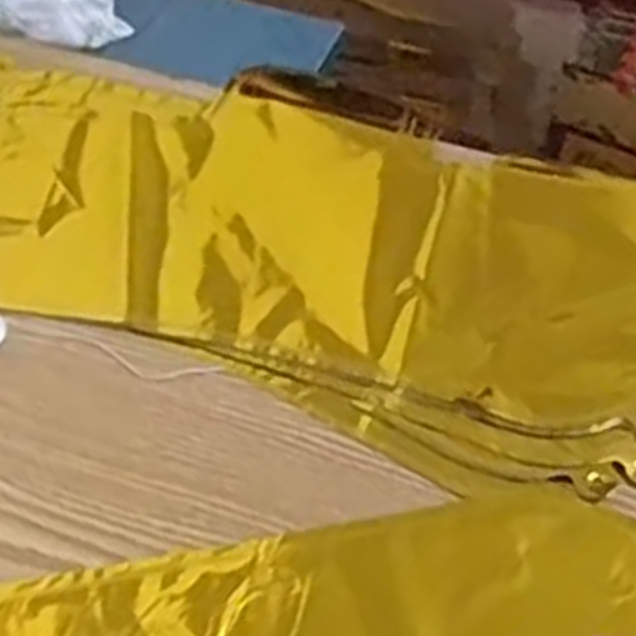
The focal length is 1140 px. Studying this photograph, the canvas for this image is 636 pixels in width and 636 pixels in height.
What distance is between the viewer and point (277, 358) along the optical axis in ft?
1.527

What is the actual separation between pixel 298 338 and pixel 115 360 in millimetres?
77

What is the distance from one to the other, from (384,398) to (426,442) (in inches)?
0.97

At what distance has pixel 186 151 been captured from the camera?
0.539 metres

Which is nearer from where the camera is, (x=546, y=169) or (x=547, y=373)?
(x=547, y=373)

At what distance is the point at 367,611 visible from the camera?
1.305 ft

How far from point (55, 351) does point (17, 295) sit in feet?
0.128

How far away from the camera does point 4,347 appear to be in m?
0.478

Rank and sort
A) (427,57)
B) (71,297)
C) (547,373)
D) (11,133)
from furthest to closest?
(427,57) → (11,133) → (71,297) → (547,373)

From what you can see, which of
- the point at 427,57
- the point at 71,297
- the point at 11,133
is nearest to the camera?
the point at 71,297

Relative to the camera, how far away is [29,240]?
51.5 cm

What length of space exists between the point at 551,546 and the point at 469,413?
62 mm

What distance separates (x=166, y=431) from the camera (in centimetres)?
45.1

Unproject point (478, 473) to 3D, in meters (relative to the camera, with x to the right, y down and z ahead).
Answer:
(0.061, 0.059, 0.428)

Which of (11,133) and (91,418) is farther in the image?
(11,133)

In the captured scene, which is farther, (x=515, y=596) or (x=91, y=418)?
(x=91, y=418)

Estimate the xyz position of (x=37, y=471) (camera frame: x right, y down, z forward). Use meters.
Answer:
(-0.109, 0.060, 0.445)

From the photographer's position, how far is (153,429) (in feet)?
1.483

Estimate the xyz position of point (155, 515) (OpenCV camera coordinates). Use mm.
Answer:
(-61, 74, 429)

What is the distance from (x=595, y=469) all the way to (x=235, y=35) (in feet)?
1.083

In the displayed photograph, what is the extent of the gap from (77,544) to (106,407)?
0.060 meters

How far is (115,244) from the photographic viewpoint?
1.660 feet

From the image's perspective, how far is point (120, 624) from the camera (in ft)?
1.318
